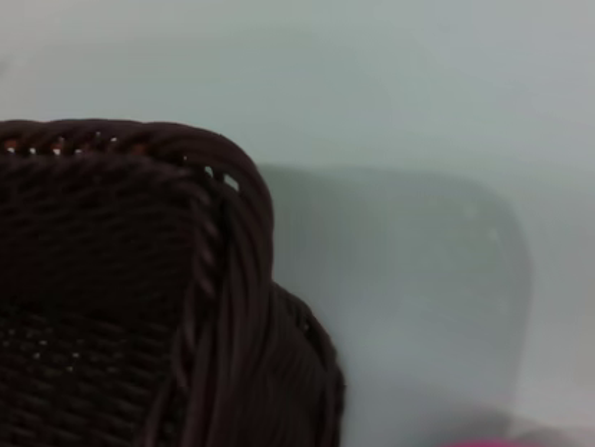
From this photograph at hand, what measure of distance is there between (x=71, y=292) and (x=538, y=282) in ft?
0.601

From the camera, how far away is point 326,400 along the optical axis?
0.925 ft

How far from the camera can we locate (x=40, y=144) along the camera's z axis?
272 mm

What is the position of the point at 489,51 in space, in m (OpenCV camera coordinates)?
(0.072, -0.064, 0.321)

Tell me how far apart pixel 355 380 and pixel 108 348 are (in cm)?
10.9

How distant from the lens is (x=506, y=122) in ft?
1.005

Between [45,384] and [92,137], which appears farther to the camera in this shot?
[45,384]

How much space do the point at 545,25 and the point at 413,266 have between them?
10.1 centimetres

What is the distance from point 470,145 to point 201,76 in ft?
0.464

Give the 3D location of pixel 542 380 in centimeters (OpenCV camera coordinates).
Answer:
(7.5, 4.8, 26.8)

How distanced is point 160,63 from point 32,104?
0.269ft

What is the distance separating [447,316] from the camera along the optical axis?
11.46 inches

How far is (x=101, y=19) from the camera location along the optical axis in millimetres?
452

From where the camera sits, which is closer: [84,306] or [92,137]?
[92,137]

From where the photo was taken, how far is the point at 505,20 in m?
0.322

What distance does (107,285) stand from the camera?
33.6 cm

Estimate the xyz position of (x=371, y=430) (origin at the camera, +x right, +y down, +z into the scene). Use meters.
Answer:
(0.024, 0.068, 0.289)

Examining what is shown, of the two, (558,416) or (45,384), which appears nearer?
(558,416)

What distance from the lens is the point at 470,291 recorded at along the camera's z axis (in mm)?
290

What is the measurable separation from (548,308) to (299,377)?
81 mm

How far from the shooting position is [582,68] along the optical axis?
299 millimetres
